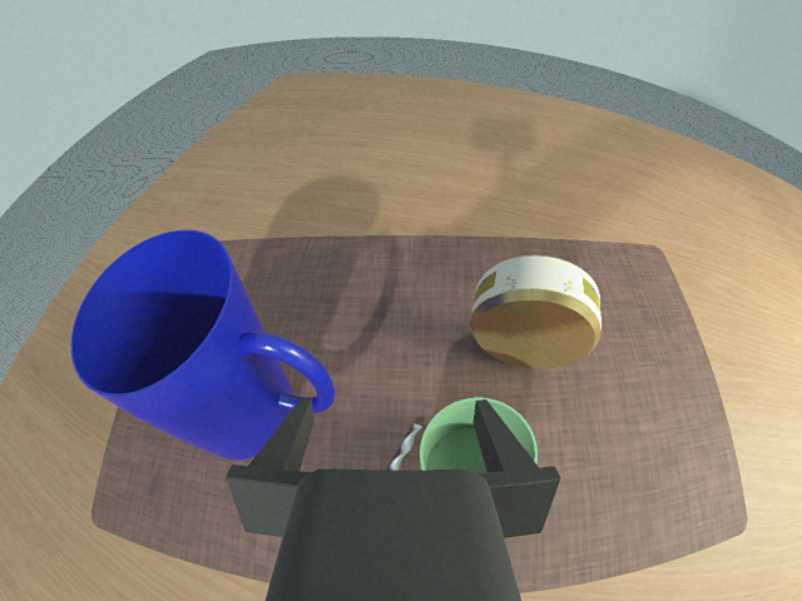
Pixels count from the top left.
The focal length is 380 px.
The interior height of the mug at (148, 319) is 120 mm.
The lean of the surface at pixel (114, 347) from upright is 3 deg.
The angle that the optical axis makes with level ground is 53 deg.
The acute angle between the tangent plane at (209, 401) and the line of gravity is 3 deg.
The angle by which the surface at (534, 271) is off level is 16 deg.
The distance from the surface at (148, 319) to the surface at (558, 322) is 248 mm.
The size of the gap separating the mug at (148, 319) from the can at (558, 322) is 94 mm.
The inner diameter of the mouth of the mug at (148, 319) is 93 mm.
